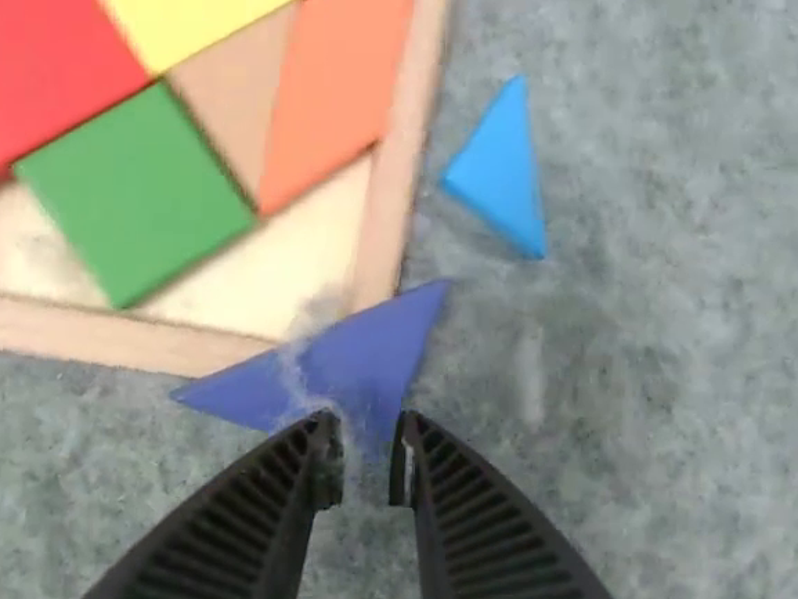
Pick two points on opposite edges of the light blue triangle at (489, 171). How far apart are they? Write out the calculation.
Physical span ≈ 2.5 cm
Endpoints: (441, 178), (535, 166)
Apparent span = √((535 − 441)² + (178 − 166)²) = 95 px
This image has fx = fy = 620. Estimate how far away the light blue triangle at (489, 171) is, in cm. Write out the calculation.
Distance from the camera = focal length × physical span / apparent span = 620 × 2.5 / 95 = 16.3 cm
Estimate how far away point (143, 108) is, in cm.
13.4
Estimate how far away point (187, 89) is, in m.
0.138
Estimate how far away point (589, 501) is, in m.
0.176
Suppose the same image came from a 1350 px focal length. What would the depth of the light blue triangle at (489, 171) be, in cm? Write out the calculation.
Distance from the camera = focal length × physical span / apparent span = 1350 × 2.5 / 95 = 35.5 cm
